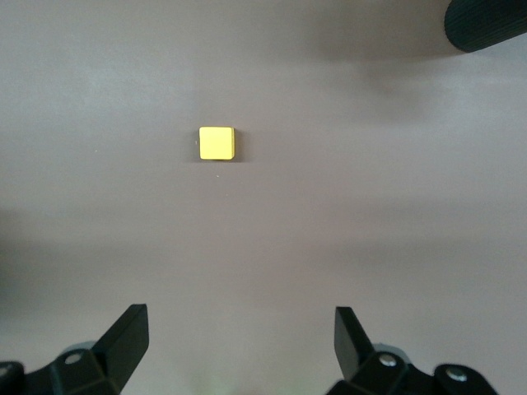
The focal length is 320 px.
left shift needed to align gripper with the block? Answer yes or no.
Yes
image from the wrist: is it up or down to get on the block
Answer in a sentence.
To point right at the block, the image-frame shift for the gripper is up.
I need the approach-axis distance from the fingertips to the block. No need to be exact. Answer in a sentence.
Along where the gripper points, the separation between its tips and the block is 14 in.
